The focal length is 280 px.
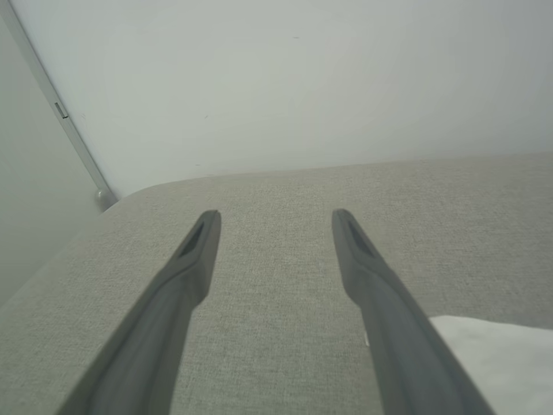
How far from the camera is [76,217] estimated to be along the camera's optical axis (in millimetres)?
678

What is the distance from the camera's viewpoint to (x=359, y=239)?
88mm

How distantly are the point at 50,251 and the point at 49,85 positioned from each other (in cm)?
36.3

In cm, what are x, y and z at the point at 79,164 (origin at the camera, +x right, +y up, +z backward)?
(-47.7, 10.4, -68.7)

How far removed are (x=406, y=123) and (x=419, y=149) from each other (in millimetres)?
64

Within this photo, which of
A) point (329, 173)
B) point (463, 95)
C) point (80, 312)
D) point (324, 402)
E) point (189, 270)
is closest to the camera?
point (189, 270)

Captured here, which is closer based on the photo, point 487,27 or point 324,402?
point 324,402

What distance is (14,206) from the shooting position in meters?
0.545

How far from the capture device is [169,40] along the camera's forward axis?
0.522m

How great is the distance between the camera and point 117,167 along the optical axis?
2.386 ft

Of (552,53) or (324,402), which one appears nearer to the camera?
(324,402)

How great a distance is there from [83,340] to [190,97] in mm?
487

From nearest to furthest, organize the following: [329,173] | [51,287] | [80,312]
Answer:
[80,312], [51,287], [329,173]

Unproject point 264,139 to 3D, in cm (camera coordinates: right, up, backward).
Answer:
(-2.7, 14.7, -60.3)

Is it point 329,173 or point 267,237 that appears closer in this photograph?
point 267,237

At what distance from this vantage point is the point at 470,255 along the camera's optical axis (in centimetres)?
21.5

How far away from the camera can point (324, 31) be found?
0.467m

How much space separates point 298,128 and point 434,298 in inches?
17.67

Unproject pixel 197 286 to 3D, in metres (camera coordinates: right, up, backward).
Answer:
(-0.023, -0.023, -0.082)

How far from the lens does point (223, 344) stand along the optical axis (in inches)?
7.79

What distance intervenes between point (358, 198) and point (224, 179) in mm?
214

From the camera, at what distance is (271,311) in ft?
0.692

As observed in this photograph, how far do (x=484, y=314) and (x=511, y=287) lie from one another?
0.033 m
